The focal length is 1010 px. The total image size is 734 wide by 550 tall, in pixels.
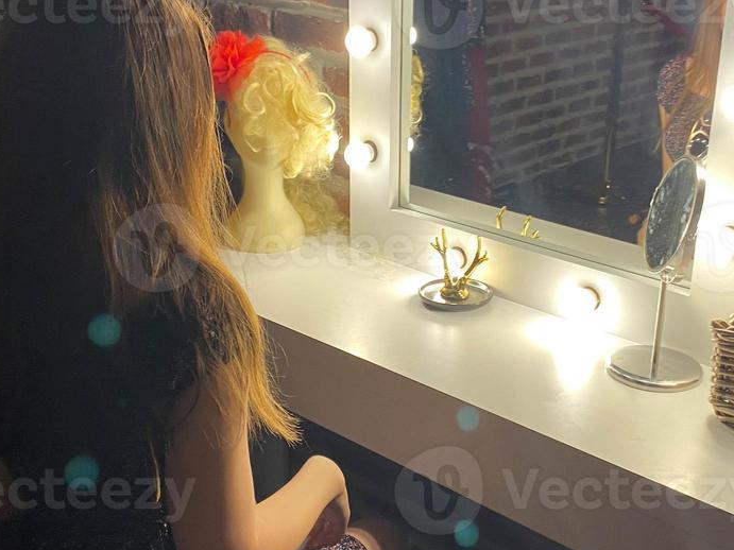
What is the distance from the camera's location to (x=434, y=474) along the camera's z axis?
4.37ft

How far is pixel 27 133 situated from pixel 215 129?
0.21 m

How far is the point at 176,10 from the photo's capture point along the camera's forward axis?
1076 mm

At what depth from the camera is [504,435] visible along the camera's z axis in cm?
124

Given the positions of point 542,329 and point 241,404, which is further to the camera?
point 542,329

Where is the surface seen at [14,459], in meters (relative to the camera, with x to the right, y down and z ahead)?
(-0.37, 0.20, 1.09)

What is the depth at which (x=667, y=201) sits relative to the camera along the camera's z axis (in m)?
1.26

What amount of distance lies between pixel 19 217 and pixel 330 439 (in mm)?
1061

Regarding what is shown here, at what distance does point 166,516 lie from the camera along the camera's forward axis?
109cm

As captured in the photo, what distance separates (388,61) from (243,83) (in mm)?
239

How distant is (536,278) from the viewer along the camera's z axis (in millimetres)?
1547

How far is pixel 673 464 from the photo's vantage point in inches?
44.4

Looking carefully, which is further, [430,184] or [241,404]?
[430,184]

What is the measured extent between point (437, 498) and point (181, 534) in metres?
0.91

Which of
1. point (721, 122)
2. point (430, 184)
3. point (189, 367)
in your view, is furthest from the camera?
point (430, 184)

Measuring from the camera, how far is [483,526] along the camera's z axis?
6.13 ft

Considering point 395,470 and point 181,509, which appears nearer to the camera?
point 181,509

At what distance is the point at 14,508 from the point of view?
1178mm

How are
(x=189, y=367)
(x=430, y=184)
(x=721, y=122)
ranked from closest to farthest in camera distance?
(x=189, y=367)
(x=721, y=122)
(x=430, y=184)

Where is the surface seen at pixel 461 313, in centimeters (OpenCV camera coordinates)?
(15, 6, 154)

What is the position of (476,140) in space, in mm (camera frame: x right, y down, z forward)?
(177, -217, 1618)

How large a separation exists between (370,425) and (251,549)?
34cm

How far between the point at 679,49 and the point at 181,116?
67 centimetres
